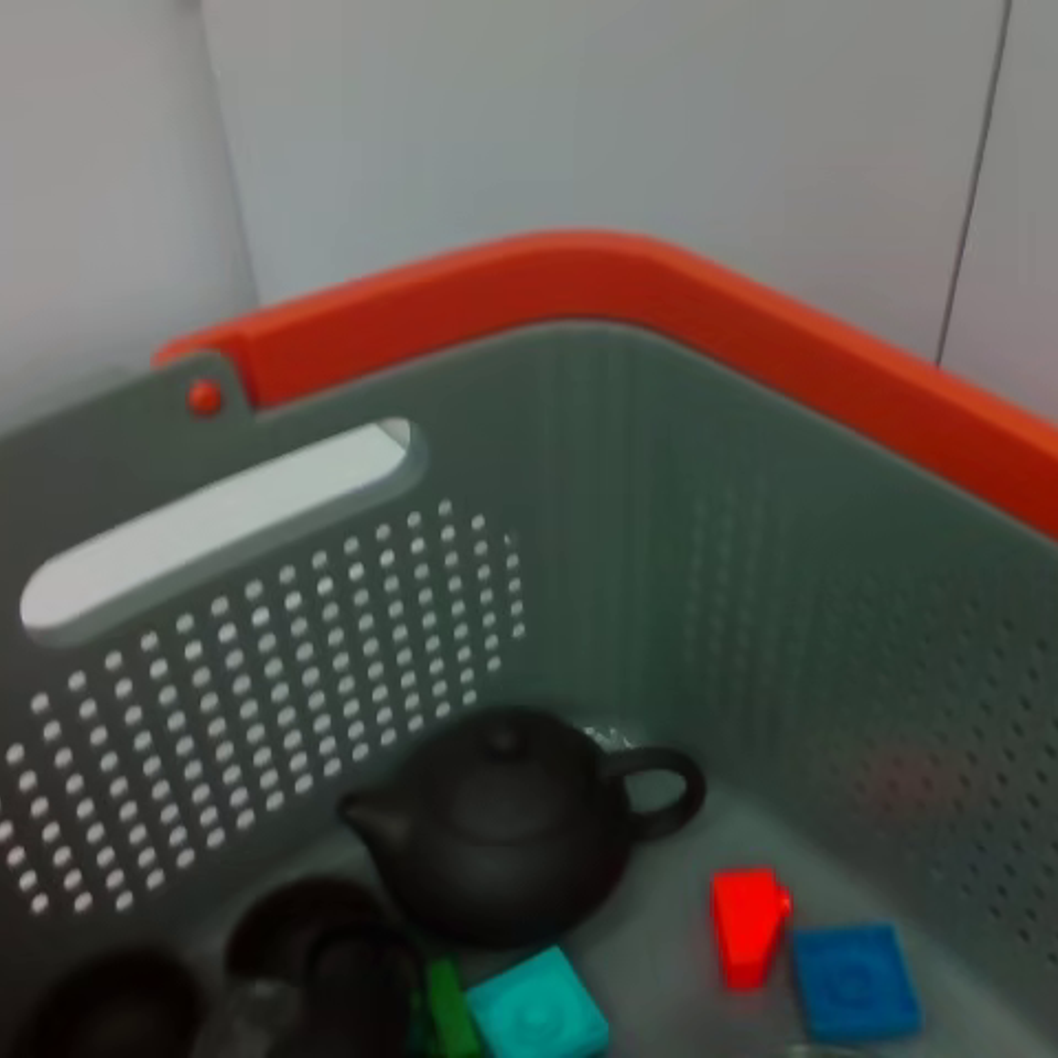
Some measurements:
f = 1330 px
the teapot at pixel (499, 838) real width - 7.9 cm
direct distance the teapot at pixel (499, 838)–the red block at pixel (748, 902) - 8.1 cm
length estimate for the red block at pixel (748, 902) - 3.5 cm
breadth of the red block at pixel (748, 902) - 1.9 cm
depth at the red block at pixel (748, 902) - 41.2 cm
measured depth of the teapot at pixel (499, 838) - 39.2 cm
